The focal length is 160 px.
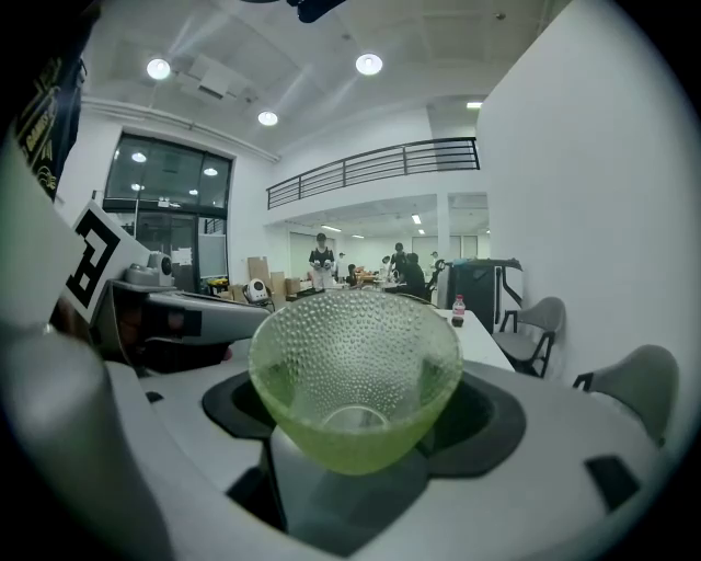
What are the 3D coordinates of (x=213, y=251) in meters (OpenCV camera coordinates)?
(-4.280, -0.785, 4.112)

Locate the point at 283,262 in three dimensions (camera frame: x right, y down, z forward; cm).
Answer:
(-278.7, -58.6, 620.6)

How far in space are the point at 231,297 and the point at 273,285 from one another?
1.859 m

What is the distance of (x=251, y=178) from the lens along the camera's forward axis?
4569 millimetres

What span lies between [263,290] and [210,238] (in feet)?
10.574

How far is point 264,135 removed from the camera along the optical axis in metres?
3.784

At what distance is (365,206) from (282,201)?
9.762 feet

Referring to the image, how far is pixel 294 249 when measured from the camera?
6754mm

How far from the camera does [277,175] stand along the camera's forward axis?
4.989 m

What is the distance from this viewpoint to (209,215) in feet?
12.778

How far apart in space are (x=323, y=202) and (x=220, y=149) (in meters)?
3.874

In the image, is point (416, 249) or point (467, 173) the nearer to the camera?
point (467, 173)

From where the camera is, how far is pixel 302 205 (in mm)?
4366

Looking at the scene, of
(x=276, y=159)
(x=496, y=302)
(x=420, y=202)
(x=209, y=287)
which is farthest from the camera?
(x=276, y=159)

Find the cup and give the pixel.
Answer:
[353, 374]

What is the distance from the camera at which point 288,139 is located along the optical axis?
418.0 centimetres

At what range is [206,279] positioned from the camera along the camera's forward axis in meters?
4.014
